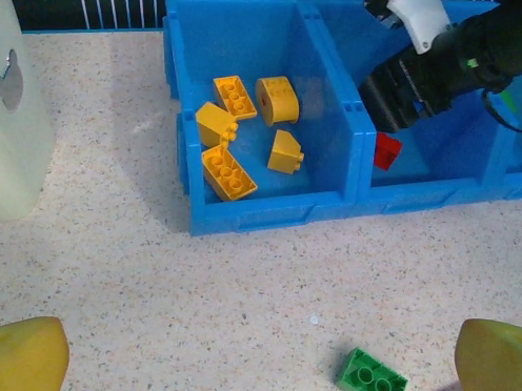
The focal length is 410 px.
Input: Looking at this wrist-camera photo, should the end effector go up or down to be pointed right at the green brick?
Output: down
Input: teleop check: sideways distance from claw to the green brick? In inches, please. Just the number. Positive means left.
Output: -3.6
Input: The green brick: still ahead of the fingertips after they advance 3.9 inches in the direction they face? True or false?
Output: true
